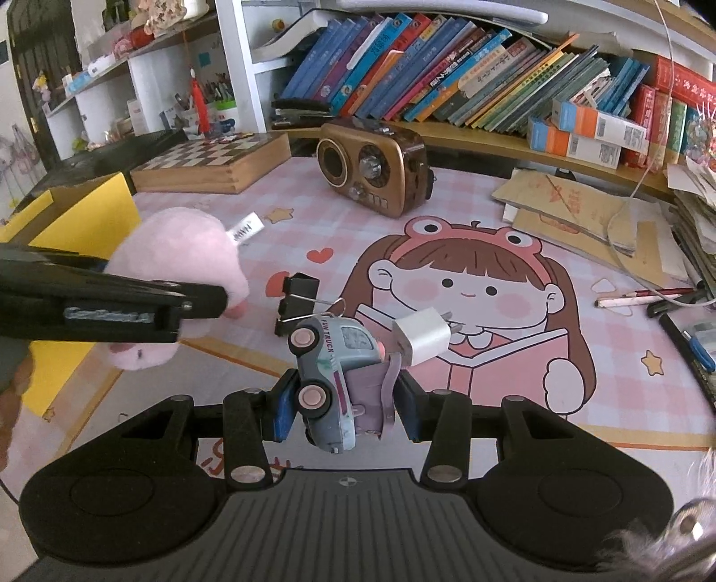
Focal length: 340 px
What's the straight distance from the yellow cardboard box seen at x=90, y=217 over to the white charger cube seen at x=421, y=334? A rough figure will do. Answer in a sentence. They're about 29 cm apart.
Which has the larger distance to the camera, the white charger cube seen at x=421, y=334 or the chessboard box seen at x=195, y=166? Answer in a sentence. It's the chessboard box.
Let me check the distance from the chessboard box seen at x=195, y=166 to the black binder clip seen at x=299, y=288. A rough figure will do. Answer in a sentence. They're about 34 cm apart.
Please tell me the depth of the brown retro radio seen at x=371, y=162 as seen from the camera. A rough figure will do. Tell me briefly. About 31 cm.
